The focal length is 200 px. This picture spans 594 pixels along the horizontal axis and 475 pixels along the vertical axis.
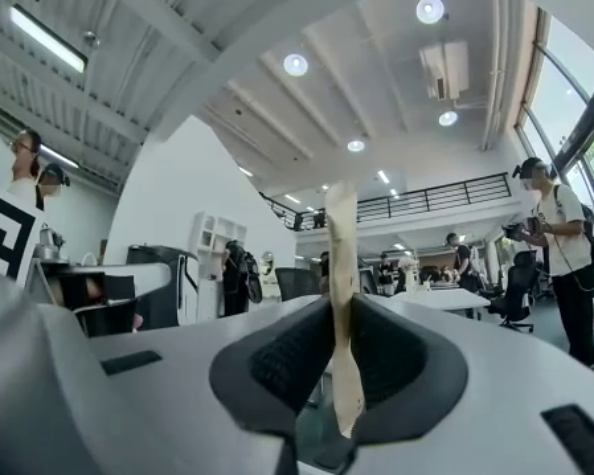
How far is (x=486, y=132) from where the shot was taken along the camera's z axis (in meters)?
3.220

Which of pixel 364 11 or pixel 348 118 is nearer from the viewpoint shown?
pixel 364 11

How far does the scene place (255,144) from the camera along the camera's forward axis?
22.659 feet

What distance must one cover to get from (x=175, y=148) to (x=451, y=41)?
5.589 metres

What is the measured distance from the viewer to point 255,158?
298.47 inches

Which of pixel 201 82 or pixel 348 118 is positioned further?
pixel 348 118

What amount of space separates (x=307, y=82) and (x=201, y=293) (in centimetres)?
531.3

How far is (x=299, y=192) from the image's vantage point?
7.591m

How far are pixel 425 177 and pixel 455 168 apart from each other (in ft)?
3.114

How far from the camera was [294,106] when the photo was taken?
517.9cm

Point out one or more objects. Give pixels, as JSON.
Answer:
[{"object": "toothbrush", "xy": [340, 249]}]

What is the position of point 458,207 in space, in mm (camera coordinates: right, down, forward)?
(4095, -637, 4012)

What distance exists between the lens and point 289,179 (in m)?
7.685

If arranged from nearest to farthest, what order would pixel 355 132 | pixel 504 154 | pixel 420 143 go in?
pixel 504 154
pixel 420 143
pixel 355 132

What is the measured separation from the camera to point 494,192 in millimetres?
3573

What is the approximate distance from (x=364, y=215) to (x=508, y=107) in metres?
4.970

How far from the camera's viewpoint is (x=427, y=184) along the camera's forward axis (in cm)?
469.6

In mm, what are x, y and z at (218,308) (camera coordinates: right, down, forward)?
(-1246, 1139, 3206)
